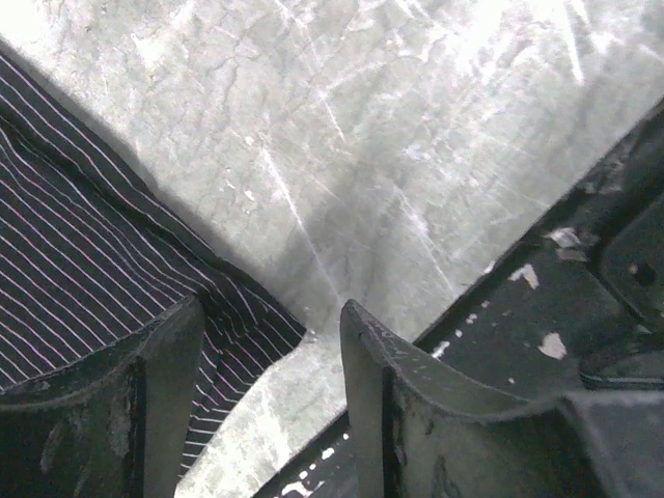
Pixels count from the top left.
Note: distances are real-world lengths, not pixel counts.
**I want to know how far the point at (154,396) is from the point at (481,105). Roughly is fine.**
about 13 centimeters

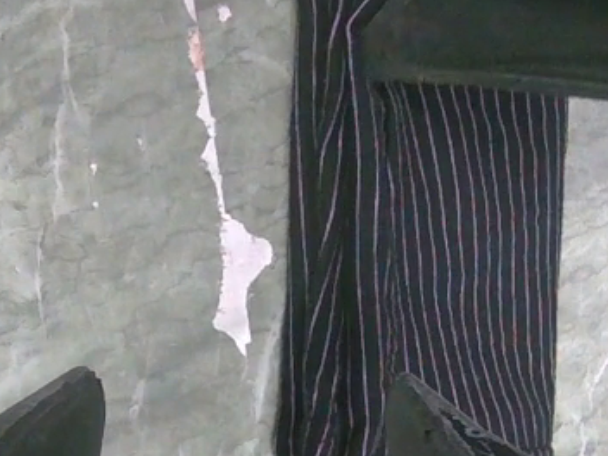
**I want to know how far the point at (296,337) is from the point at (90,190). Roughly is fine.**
about 7 centimeters

